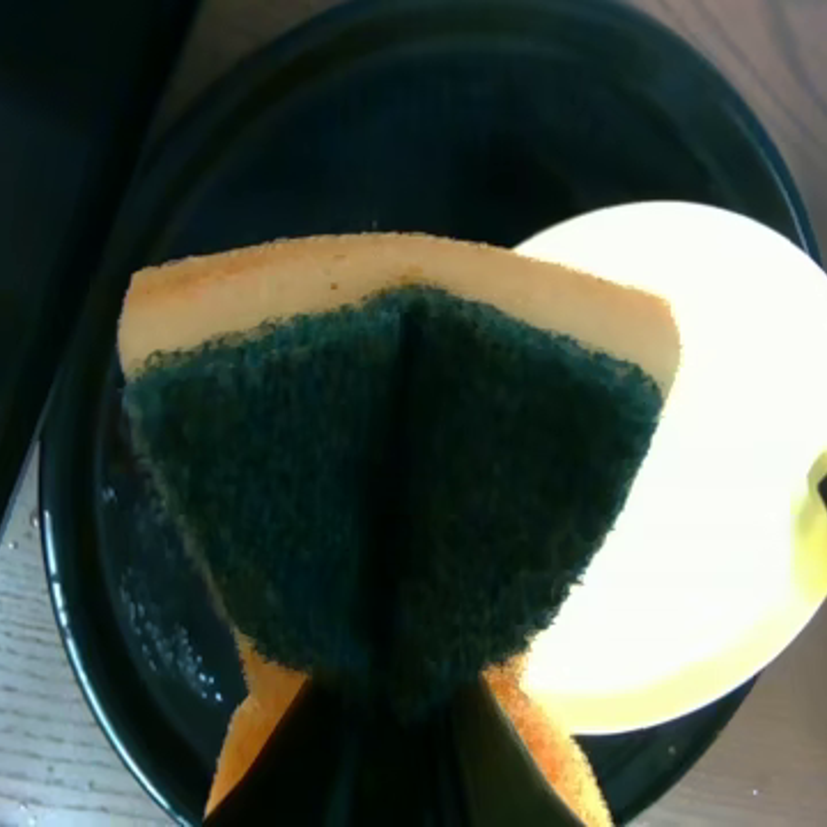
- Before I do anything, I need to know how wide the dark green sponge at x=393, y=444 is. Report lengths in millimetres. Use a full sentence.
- The physical width of the dark green sponge at x=393, y=444 comes out to 44mm.
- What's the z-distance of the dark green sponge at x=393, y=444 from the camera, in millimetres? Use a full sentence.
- Along the camera's viewing axis, the dark green sponge at x=393, y=444 is 67mm out.
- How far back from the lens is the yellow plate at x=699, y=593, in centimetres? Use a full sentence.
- The camera is separated from the yellow plate at x=699, y=593 by 29.0cm.
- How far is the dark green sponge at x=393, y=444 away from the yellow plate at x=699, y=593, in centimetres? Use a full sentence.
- The estimated distance from the yellow plate at x=699, y=593 to the dark green sponge at x=393, y=444 is 26.2cm.
